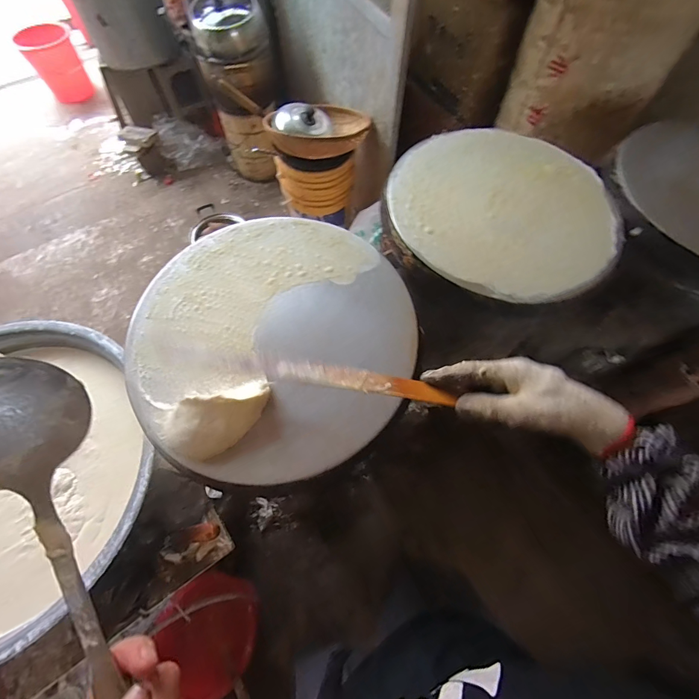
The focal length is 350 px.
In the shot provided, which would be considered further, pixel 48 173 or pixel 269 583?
pixel 48 173

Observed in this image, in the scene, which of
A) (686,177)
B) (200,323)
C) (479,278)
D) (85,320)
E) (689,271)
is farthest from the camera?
(85,320)

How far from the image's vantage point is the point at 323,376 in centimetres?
35.5

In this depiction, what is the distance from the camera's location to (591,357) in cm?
87.2

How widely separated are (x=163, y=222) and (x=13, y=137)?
1064 millimetres

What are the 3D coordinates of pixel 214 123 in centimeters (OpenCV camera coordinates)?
(-70.1, -117.3, 180.9)

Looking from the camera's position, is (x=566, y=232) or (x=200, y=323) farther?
(x=566, y=232)

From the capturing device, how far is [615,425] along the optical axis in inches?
11.85

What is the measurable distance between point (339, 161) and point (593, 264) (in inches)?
38.62

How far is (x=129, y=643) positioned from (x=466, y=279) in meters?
0.53

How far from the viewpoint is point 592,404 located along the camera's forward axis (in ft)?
1.01

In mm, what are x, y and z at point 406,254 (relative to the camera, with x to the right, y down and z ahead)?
(91, -151, 556)

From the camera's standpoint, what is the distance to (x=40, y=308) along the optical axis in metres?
1.47

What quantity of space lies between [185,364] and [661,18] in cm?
101.0

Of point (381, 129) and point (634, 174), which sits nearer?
point (634, 174)

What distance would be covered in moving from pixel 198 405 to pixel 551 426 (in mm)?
368

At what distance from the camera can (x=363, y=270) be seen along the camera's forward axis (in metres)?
0.52

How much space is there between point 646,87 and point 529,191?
0.44 meters

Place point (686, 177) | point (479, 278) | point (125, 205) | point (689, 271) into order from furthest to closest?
point (125, 205)
point (686, 177)
point (689, 271)
point (479, 278)

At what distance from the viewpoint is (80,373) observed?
0.68 meters

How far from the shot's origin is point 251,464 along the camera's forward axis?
0.42m

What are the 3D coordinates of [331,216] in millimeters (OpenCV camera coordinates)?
(-72, -543, 1418)

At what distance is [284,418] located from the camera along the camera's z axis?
436 mm
